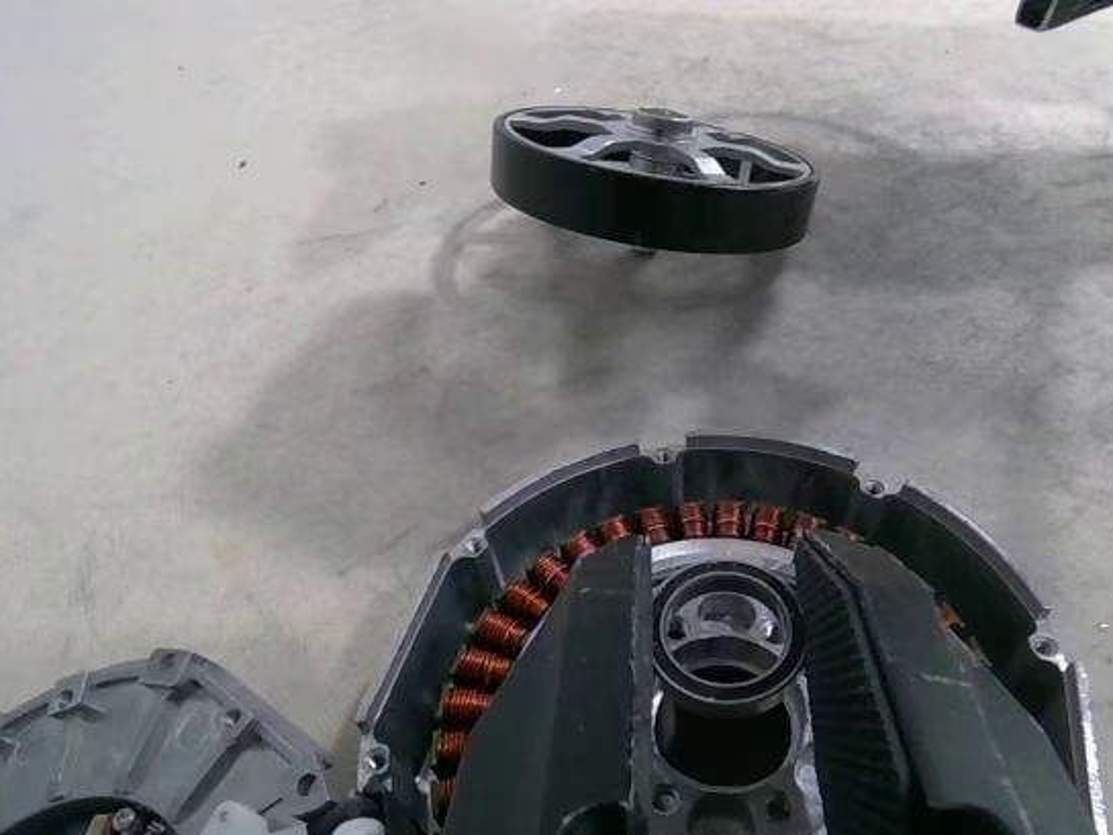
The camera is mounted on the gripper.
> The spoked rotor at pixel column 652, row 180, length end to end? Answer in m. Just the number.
0.08
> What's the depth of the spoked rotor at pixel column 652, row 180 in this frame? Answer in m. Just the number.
0.17
